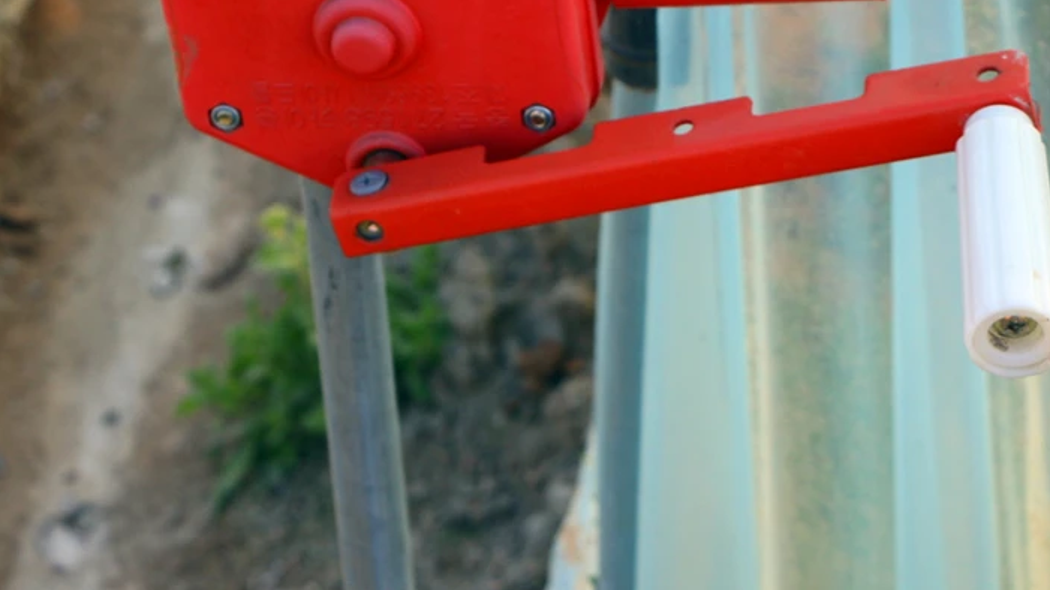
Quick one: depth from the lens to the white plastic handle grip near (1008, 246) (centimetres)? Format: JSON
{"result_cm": 77.4}
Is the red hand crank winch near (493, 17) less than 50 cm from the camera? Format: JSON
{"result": false}
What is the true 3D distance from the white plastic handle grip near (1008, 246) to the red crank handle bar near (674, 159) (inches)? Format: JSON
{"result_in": 5.7}
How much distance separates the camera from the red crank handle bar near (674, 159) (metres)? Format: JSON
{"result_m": 0.875}
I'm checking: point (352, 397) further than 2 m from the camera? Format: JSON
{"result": false}
